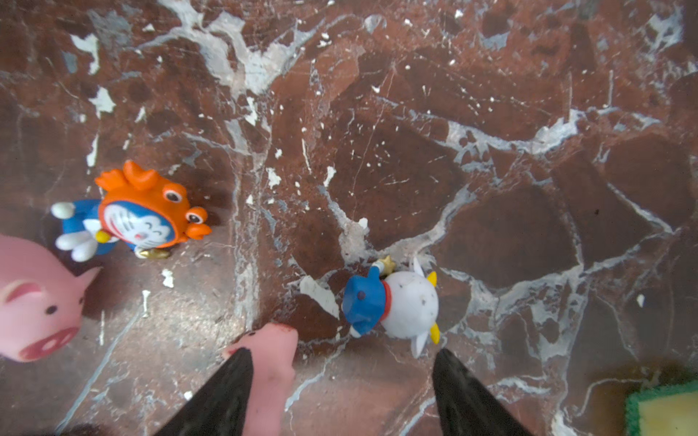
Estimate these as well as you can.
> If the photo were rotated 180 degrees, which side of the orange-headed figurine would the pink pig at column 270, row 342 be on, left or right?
Left
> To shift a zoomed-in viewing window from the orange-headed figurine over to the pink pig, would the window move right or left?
Right
